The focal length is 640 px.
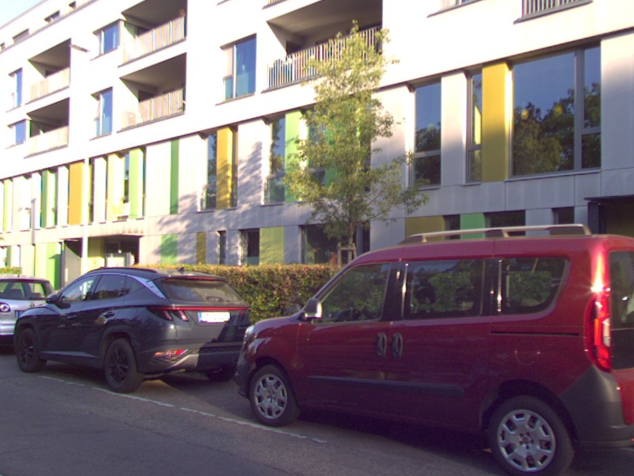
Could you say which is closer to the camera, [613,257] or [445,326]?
[613,257]

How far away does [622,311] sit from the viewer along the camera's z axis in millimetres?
4507

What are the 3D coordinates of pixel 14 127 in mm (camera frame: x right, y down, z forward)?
(-16963, -5970, 36266)

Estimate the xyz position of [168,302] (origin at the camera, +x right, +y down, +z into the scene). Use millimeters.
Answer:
(-1884, 796, 8116)

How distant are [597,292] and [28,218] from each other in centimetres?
3565

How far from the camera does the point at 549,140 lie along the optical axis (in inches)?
1479

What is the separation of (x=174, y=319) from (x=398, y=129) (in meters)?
11.6

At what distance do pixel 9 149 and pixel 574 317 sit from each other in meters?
37.1

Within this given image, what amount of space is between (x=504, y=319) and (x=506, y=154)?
473 inches

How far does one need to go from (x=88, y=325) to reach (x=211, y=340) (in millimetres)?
1907

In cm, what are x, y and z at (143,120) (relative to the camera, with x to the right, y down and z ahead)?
(-782, -515, 2904)

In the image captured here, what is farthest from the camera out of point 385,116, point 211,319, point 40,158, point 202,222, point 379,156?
point 40,158

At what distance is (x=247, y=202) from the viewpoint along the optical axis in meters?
22.5

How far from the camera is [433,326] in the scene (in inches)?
207

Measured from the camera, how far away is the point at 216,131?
2376 cm

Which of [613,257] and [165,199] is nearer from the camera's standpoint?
[613,257]

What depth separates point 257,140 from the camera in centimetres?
2222

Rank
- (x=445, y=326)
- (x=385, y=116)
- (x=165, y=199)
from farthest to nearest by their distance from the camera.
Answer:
1. (x=165, y=199)
2. (x=385, y=116)
3. (x=445, y=326)

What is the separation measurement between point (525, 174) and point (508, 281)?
11.4 meters

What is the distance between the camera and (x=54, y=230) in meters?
32.3

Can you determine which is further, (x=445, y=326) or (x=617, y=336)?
(x=445, y=326)

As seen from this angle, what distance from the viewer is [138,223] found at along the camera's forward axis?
2706cm

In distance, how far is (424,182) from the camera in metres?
17.5
